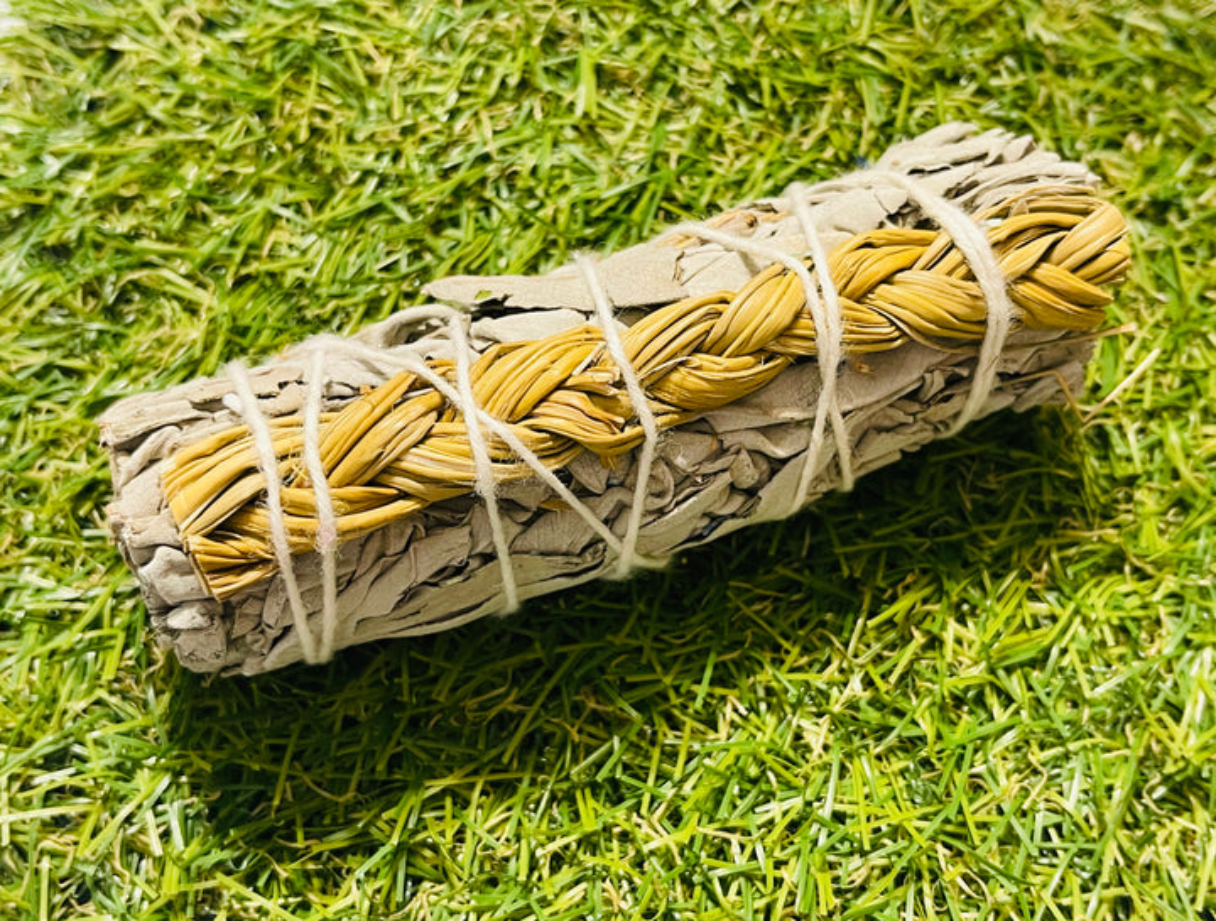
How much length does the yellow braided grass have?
roughly 10 centimetres
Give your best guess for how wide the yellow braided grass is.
roughly 1 centimetre
